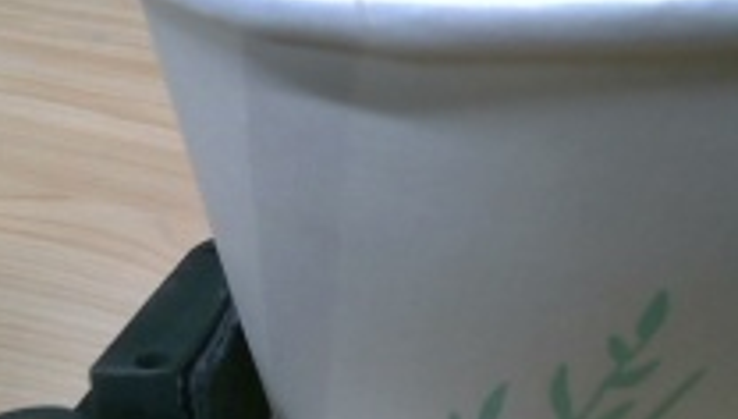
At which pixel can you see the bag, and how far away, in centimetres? I can't tell, because I don't see any bag.
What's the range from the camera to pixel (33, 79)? 39.7 cm
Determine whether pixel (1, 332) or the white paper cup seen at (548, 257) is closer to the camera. the white paper cup seen at (548, 257)
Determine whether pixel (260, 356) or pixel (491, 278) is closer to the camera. pixel (491, 278)
